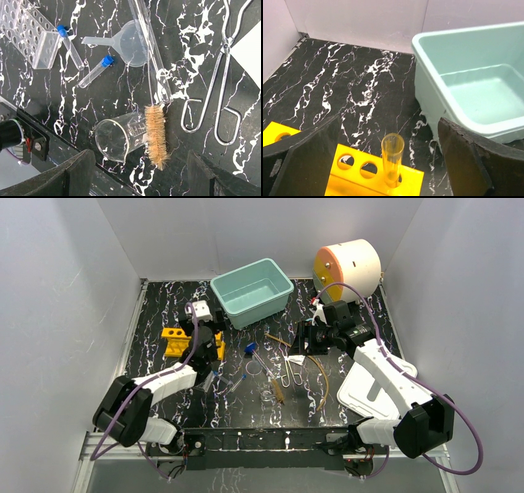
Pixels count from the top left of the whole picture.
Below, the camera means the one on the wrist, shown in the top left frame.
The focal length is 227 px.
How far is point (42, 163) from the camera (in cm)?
53.9
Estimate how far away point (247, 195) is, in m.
0.072
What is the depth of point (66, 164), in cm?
11.4
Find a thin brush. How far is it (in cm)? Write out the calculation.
Pixel: (157, 137)
Edges: (147, 62), (160, 170)
Size in pixels = sqrt((160 - 147)**2 + (170 - 62)**2) = 109 px
Real size ~ 15.3 cm
Distance from the camera = focal length * real size / size in pixels = 227 * 15.3 / 109 = 31.9 cm
